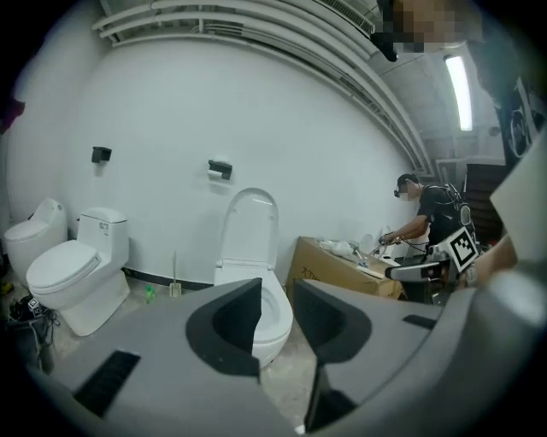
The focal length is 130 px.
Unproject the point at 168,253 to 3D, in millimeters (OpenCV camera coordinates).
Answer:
(-860, 287, 849)

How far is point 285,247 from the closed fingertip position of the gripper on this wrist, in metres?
1.129

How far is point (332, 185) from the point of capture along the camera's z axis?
1285 mm

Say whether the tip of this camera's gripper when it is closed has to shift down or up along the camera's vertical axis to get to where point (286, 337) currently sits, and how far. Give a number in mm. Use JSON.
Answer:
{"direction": "down", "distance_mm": 403}

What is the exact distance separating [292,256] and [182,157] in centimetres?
128.9

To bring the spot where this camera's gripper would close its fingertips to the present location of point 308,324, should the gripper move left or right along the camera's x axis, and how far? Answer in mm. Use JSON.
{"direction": "right", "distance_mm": 19}

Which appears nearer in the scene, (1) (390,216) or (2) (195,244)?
(2) (195,244)

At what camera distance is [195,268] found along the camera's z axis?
941 mm

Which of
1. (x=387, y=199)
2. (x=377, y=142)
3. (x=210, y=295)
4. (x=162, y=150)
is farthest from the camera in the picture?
(x=387, y=199)

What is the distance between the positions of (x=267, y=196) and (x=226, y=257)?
485 millimetres

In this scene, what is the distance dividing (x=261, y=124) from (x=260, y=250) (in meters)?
1.016

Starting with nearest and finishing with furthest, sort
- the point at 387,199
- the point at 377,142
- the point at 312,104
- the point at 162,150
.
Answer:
the point at 162,150
the point at 312,104
the point at 377,142
the point at 387,199

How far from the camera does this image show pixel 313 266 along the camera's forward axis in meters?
0.933

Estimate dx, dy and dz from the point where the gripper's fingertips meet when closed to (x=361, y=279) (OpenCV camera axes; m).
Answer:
(0.439, 0.270, 0.453)

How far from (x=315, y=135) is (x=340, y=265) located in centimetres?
119.1

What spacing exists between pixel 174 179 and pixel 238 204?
0.551 m

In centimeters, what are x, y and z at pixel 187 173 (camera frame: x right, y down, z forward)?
(-65.2, -32.9, 82.3)

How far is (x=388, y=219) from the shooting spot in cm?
188.0

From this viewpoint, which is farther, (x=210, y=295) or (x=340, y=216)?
(x=340, y=216)

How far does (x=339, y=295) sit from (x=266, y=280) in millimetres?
733

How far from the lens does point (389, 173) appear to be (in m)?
1.716

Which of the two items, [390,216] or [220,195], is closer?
[220,195]

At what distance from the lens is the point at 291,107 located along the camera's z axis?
1.001 m

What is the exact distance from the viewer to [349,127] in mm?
1274

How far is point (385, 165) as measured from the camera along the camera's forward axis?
5.402ft

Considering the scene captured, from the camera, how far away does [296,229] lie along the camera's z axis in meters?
1.214

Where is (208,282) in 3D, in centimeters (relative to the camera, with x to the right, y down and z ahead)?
(-58.6, 57.8, 99.5)
